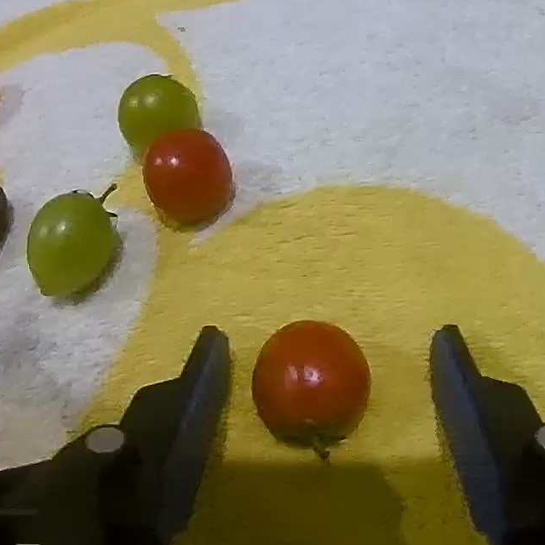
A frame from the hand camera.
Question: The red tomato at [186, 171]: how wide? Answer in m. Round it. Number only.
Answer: 0.03

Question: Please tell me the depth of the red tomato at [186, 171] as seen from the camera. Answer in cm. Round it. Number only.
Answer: 15

